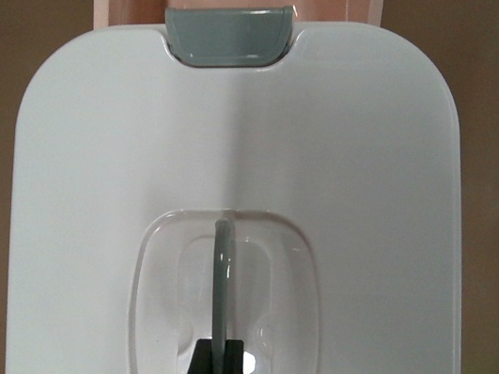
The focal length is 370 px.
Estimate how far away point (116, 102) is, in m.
0.192
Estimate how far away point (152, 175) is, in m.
0.195
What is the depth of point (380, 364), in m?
0.181
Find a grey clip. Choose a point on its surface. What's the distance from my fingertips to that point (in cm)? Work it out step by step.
Where the fingertips would meet: pixel (218, 361), depth ≈ 16.4 cm
Grey clip: pixel (212, 37), depth ≈ 17.6 cm
Forward = object depth - fingertip depth = 17.6 - 16.4 = 1.2 cm
Right of the fingertips ≈ -0.4 cm
Down from the fingertips ≈ -15.3 cm
Distance = √(forward² + right² + down²) = √(1.2² + (-0.4)² + (-15.3)²) = 15.4 cm
